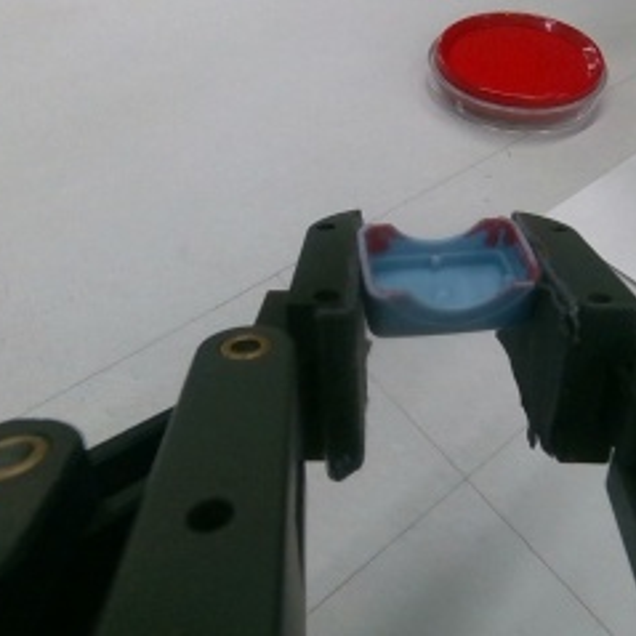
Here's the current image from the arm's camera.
Sanity check: how long is the small hollow blue cap really?
That's around 0.023 meters.
Who is nearer to the camera, the round red dish or the small hollow blue cap?
The small hollow blue cap is nearer the lens.
